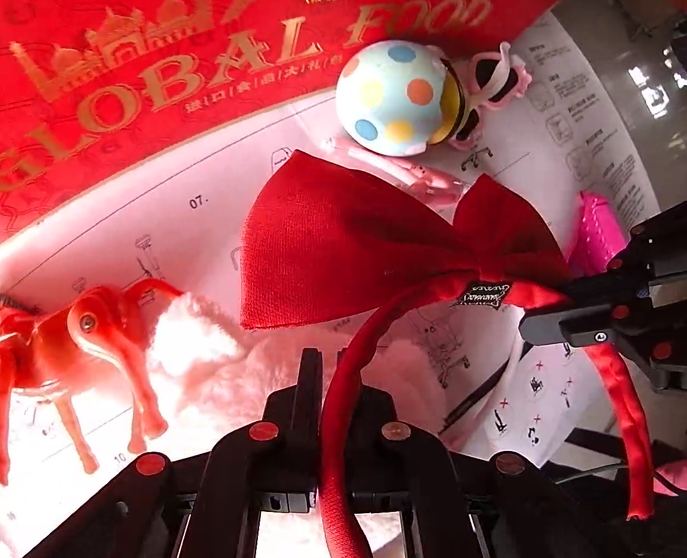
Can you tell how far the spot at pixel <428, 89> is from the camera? approx. 18.0 cm
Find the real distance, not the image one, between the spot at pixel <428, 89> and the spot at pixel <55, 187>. approx. 22.2 cm
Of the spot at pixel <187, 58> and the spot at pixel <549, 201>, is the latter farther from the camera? yes
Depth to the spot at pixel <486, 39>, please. approx. 25.1 cm
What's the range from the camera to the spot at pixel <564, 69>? approx. 31.7 cm
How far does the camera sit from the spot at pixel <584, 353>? approx. 29.1 cm
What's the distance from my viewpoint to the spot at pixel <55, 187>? approx. 16.2 cm
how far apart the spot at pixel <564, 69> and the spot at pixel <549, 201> approx. 18.5 cm
